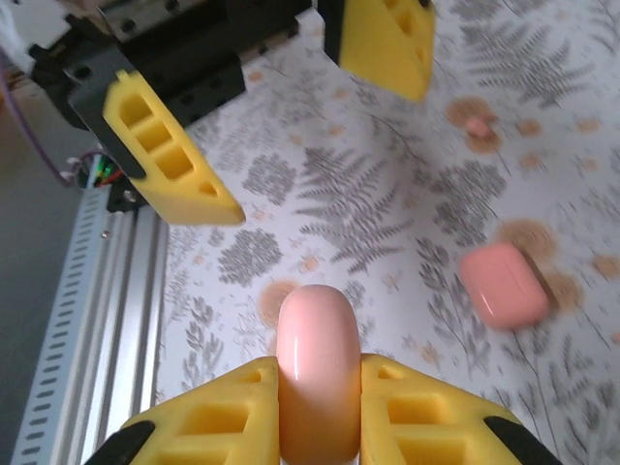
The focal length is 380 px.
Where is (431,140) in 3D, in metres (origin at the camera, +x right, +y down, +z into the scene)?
(0.112, -0.086, 0.356)

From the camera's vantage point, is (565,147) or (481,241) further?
(565,147)

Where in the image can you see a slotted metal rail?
[87,310]

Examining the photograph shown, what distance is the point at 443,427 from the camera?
0.061m

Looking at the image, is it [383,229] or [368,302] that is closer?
[368,302]

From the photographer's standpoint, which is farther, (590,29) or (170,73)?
(590,29)

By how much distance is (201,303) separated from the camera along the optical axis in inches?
13.29

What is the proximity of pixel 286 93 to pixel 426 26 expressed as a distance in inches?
12.58

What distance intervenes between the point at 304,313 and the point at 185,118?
0.467 feet

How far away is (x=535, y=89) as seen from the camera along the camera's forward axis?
35.3cm

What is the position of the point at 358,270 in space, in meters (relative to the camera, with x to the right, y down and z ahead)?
(0.038, 0.031, 0.309)

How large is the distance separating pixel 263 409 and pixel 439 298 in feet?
0.770

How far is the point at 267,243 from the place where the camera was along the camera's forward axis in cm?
35.0

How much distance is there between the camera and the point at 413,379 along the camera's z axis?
7.8 cm

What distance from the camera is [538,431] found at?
0.193 feet

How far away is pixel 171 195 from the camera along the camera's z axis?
5.29 inches

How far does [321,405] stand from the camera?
0.255 feet

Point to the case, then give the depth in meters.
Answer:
(504, 286), 0.250 meters

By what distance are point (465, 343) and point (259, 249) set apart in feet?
0.621
